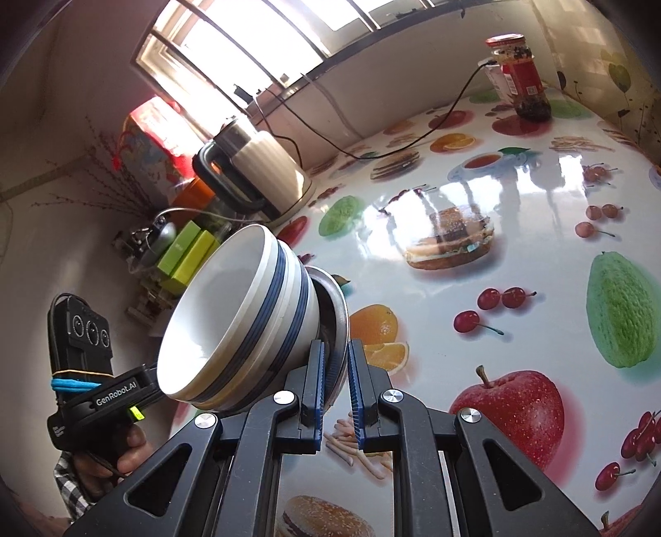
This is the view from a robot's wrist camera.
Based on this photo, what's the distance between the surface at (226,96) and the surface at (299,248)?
0.539 metres
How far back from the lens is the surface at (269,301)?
0.103 metres
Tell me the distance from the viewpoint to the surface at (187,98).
0.556 metres
